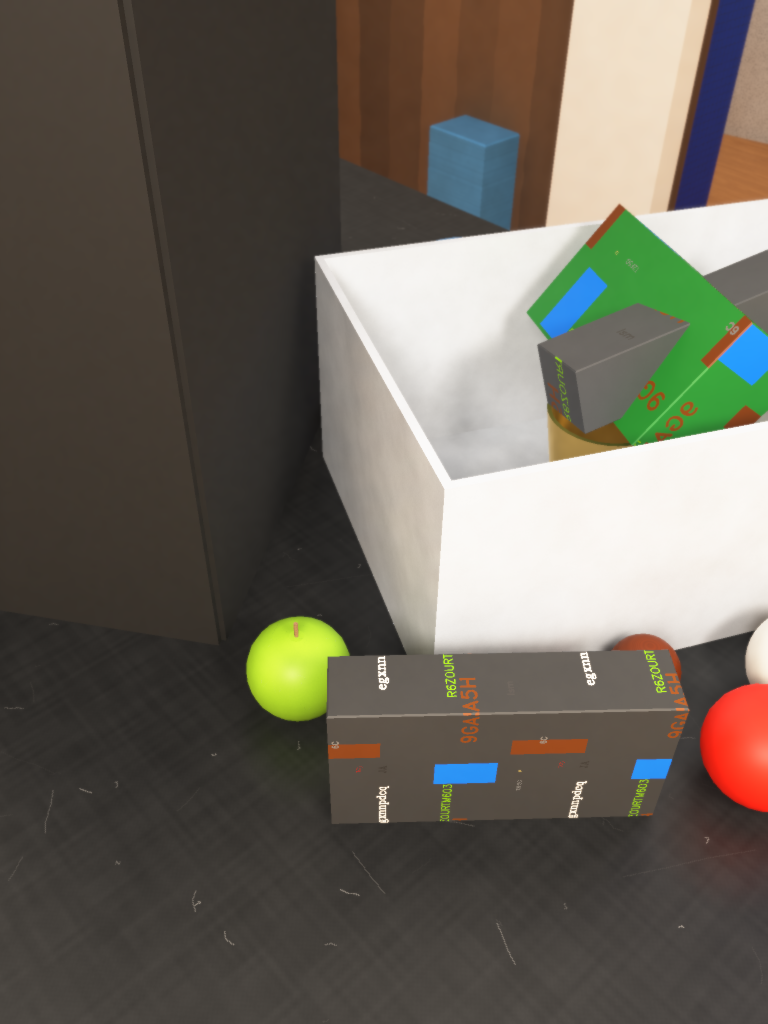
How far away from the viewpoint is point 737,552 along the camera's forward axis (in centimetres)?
55.4

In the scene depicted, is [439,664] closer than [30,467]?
Yes

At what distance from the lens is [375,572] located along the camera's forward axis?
2.099 feet

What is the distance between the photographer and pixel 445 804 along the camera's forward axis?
49.5 cm

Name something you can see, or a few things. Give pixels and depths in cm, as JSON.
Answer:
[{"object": "box", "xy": [703, 358], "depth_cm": 54.2}]

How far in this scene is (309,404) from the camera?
738 millimetres

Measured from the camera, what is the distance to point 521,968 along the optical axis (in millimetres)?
448

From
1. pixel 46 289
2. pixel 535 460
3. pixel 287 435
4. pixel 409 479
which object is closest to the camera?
pixel 46 289

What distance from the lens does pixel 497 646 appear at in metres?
0.542

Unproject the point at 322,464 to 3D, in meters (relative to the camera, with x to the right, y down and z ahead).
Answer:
(-0.048, -0.037, 0.742)

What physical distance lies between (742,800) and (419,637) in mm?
194

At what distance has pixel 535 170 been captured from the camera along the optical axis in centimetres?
206.9

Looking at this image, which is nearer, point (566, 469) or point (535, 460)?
point (566, 469)

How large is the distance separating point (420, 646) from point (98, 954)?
0.759 feet

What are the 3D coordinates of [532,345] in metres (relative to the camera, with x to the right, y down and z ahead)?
(0.116, -0.130, 0.736)

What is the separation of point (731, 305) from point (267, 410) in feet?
0.961

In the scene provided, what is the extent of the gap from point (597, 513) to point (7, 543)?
13.85 inches

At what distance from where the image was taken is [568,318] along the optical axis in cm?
63.9
